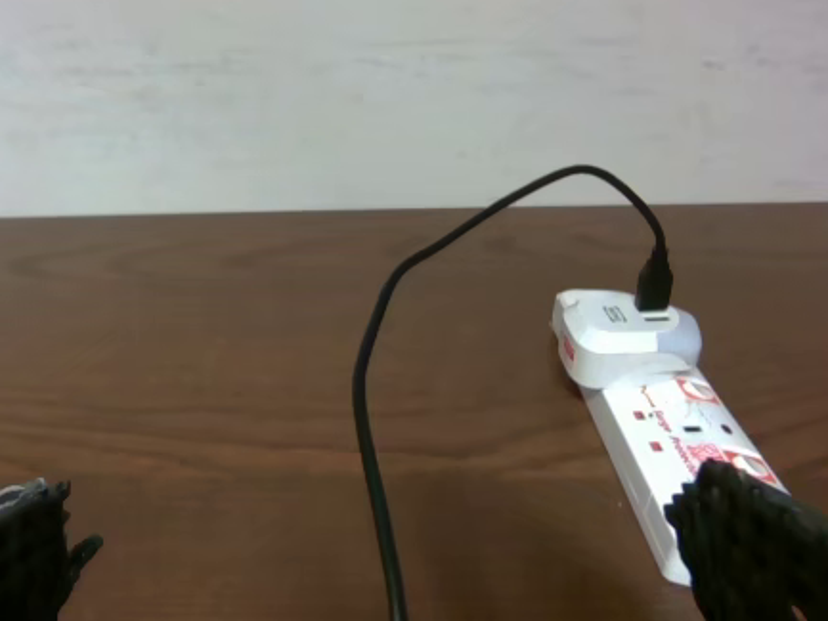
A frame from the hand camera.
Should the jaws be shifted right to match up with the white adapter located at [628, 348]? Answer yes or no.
yes
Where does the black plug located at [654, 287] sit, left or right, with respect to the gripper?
right
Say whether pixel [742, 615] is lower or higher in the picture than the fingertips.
lower
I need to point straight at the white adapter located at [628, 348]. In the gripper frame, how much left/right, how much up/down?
right 5.6 inches, down 3.4 inches
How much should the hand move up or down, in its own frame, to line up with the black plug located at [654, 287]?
down 2.3 inches
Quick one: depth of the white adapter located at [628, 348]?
12.9 inches
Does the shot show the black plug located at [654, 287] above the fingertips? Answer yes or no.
yes
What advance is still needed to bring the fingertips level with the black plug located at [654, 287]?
9.3 inches
